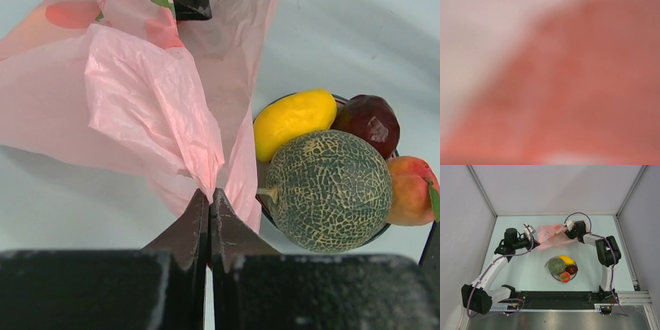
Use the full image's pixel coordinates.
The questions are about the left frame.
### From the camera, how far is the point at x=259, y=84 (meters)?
0.432

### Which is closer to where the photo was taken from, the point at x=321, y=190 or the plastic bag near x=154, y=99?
plastic bag near x=154, y=99

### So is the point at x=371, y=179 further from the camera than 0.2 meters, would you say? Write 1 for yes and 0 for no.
1

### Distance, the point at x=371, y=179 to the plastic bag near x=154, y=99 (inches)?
8.1

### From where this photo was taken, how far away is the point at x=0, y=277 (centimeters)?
3.3

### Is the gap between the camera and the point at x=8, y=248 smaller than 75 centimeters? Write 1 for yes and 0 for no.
1

